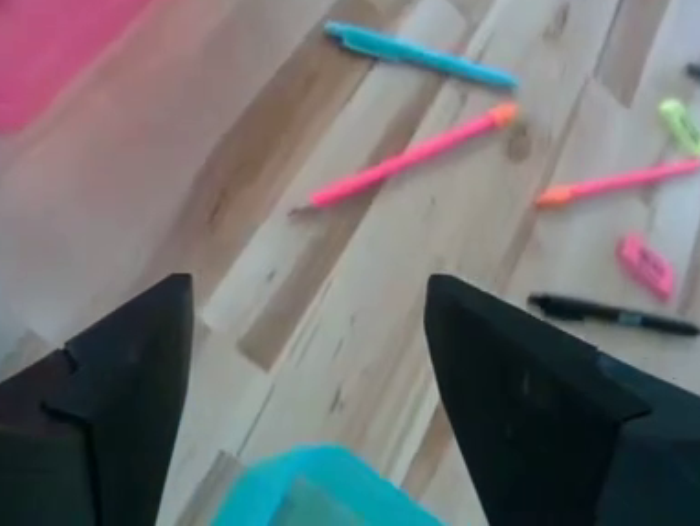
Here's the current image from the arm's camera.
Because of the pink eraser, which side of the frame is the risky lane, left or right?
right
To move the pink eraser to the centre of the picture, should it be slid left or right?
left
